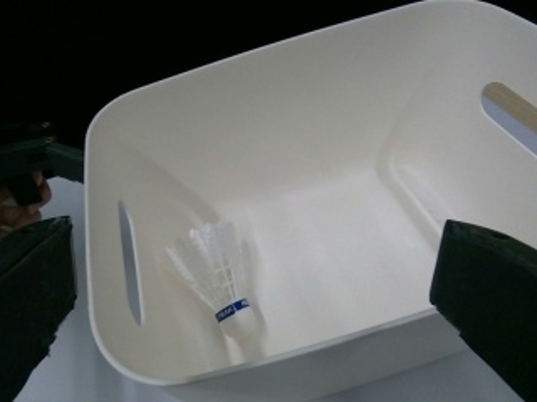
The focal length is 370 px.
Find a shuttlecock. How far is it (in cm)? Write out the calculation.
Position in the image: (205, 255)
Opposite edges: (197, 228), (226, 336)
Apparent span = √((226 - 197)² + (336 - 228)²) = 112 px
True span ≈ 8.5 cm
Distance = focal length · true span / apparent span = 370 · 8.5 / 112 = 28.1 cm
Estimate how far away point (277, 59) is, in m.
0.243
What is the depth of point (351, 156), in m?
0.324
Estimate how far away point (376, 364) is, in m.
0.177
